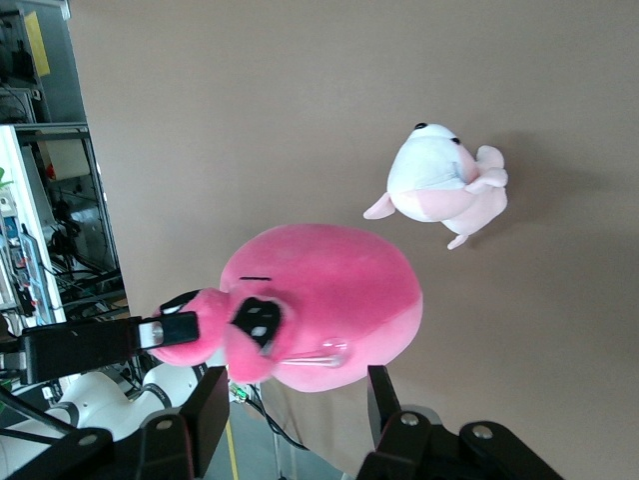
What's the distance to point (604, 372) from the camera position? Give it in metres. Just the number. 0.505
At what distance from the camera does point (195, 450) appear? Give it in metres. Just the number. 0.119
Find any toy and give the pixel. (339, 291)
